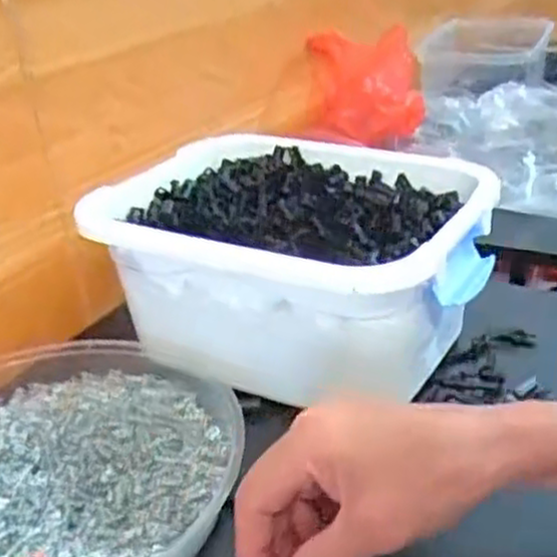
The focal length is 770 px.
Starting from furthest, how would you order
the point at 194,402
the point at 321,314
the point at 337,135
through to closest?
the point at 337,135, the point at 194,402, the point at 321,314

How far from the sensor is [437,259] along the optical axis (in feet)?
1.429

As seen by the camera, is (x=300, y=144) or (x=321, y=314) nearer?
(x=321, y=314)

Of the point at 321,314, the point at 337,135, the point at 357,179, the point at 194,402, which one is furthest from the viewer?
the point at 337,135

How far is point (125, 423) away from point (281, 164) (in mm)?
242

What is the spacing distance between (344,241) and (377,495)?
0.844 feet

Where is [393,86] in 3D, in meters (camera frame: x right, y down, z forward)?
(0.126, -0.207, 0.835)

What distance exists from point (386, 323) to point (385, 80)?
0.457 meters

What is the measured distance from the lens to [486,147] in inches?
32.61

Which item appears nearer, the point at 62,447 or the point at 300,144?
the point at 62,447

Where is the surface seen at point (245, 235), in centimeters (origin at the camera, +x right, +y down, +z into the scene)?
(-2.3, -3.1, 57.6)

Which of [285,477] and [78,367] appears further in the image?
[78,367]

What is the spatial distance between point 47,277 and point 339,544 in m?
0.363

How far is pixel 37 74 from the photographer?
0.566 meters

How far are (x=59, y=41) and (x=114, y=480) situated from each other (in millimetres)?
310

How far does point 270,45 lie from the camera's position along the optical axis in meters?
0.802

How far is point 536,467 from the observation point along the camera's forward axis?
1.081 ft

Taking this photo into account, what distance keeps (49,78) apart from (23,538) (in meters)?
0.323

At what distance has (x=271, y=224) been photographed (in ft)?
1.903

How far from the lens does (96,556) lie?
1.301 feet

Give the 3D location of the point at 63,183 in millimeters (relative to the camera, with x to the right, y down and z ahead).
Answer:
(-159, -71, 604)

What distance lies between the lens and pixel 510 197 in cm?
72.3

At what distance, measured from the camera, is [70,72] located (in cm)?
58.4
